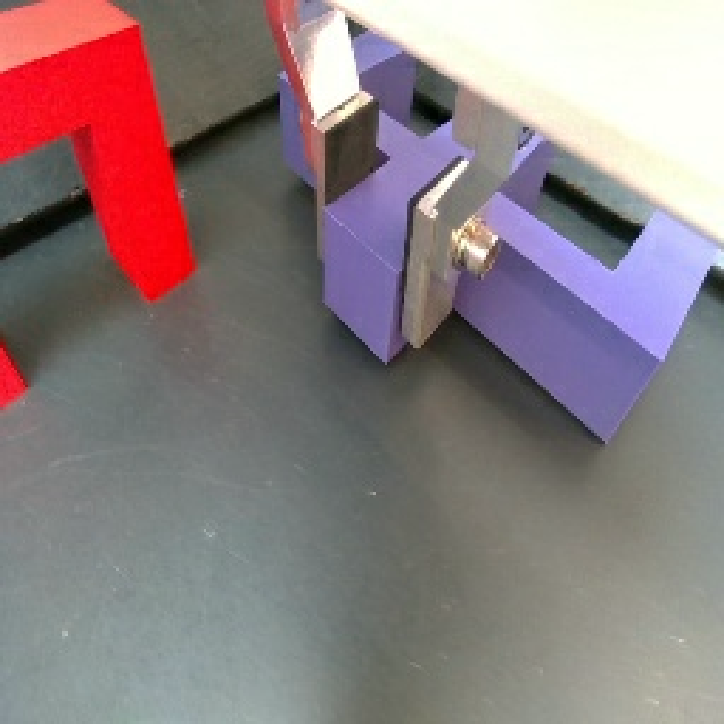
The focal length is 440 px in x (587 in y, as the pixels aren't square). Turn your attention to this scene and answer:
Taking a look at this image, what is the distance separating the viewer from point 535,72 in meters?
0.065

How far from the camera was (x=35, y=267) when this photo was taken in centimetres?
17.1

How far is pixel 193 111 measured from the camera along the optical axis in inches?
8.24

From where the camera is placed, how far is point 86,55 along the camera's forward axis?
116mm

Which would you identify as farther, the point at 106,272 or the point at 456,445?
the point at 106,272

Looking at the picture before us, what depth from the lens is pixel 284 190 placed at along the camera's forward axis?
0.662 feet

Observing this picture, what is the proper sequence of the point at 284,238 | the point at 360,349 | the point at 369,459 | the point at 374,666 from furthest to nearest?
the point at 284,238 > the point at 360,349 > the point at 369,459 > the point at 374,666

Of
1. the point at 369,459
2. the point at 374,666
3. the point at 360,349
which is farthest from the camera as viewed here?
the point at 360,349

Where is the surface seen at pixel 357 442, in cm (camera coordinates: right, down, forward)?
(0.1, 1.8, 13.6)

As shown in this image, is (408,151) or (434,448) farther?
(408,151)

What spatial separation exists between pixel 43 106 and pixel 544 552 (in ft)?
0.523

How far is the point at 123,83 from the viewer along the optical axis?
0.126 m

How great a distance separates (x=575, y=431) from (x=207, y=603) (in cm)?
11.5

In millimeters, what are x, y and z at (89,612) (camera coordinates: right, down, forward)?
(-65, 46, 108)

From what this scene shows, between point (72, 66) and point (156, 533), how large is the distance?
0.312ft

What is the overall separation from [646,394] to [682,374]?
18 mm

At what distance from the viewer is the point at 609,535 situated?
12.3 centimetres

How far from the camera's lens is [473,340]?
0.520 feet

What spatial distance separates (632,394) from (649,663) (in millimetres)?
59

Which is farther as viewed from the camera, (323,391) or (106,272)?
(106,272)

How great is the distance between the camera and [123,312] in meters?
0.160

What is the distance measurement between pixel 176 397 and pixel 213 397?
0.039 ft

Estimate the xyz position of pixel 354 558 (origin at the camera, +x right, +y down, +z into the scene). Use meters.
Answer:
(0.000, 0.038, 0.117)
